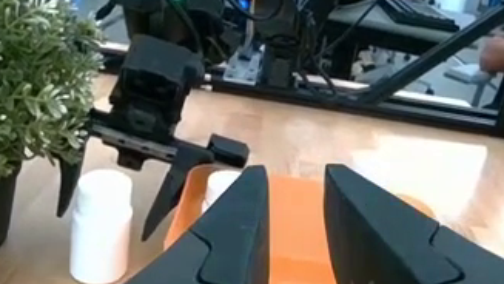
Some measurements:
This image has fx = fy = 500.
fingertip-to-bottle at [104, 206] displacement ... left by 0.101 m / down by 0.119 m / forward by 0.175 m
